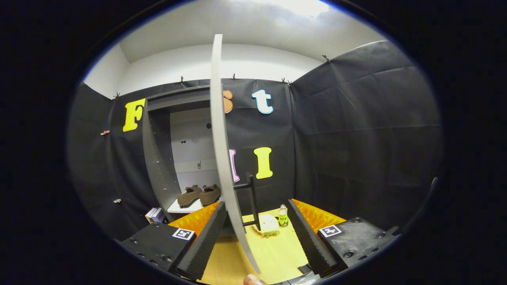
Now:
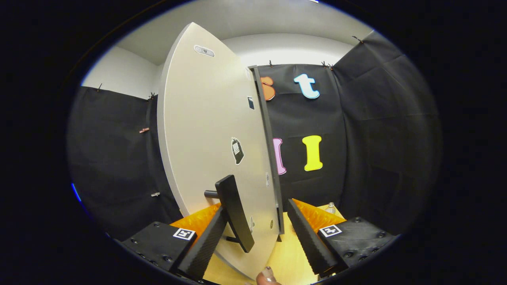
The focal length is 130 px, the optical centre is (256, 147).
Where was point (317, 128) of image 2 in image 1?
[268, 140]
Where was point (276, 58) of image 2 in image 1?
[242, 71]
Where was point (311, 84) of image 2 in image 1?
[267, 99]
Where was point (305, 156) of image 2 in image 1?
[257, 166]
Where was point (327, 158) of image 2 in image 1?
[276, 168]
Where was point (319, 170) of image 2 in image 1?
[269, 177]
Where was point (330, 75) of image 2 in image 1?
[287, 92]
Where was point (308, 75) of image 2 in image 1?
[266, 91]
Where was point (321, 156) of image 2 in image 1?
[271, 166]
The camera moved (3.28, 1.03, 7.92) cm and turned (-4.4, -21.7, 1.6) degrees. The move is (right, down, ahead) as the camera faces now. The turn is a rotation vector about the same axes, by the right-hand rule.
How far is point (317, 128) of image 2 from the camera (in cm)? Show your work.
Match in image 1: (268, 140)
Lens distortion: too large to triangulate
Depth by eye ≈ 88.6 cm
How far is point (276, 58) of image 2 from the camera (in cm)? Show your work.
Match in image 1: (242, 71)
Lens distortion: too large to triangulate
Depth by eye ≈ 89.1 cm
